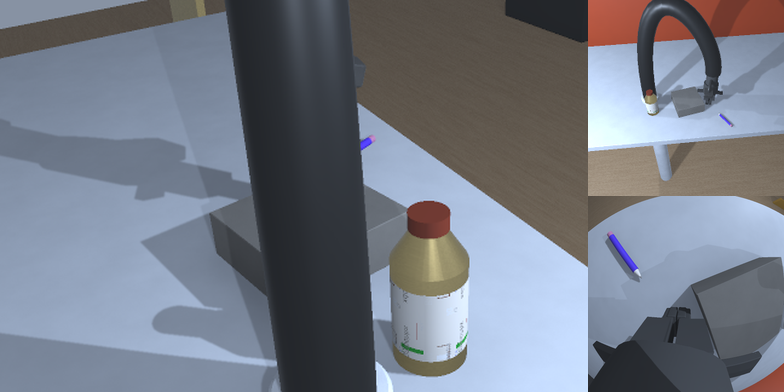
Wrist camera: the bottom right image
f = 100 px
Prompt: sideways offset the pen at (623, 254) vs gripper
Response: Left 0.075 metres

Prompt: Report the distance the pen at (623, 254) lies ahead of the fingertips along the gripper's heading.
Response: 0.011 metres

